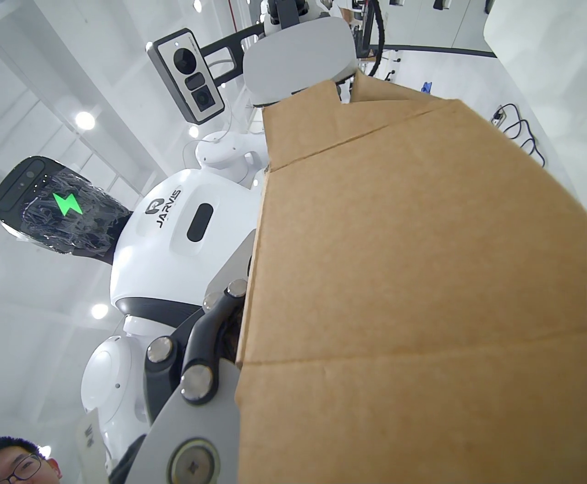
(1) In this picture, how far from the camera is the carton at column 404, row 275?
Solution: 0.06 m from the camera.
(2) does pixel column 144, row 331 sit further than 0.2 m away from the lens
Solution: Yes.
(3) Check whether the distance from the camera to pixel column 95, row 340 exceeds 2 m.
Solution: Yes.
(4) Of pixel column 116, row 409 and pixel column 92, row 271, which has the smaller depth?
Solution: Pixel column 116, row 409 is in front.
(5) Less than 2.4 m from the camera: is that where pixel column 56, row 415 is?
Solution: No.
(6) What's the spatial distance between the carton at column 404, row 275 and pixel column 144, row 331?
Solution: Approximately 0.41 m.
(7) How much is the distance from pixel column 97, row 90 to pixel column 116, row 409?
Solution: Around 4.75 m.
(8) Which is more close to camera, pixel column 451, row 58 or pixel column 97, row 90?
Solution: Pixel column 451, row 58, it seems.
